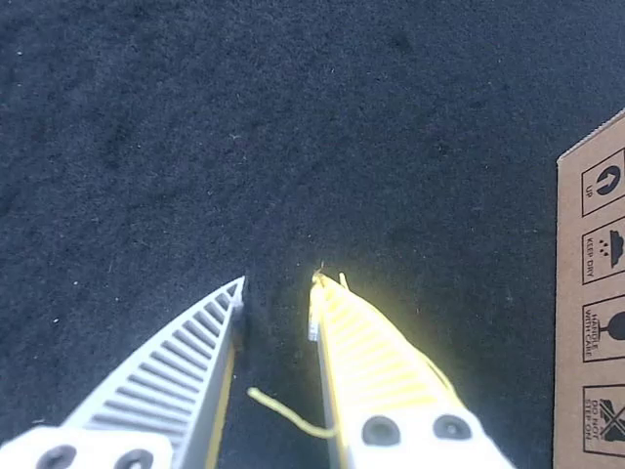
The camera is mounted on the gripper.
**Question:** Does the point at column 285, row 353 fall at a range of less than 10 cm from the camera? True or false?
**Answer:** false

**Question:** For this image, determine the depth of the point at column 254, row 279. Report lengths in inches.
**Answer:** 7.0 in

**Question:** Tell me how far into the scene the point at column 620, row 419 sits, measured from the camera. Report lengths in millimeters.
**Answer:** 151 mm

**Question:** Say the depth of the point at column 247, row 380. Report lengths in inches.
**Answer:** 6.5 in

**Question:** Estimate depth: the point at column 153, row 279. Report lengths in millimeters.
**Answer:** 171 mm

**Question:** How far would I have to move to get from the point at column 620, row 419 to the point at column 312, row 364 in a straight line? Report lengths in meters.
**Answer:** 0.107 m

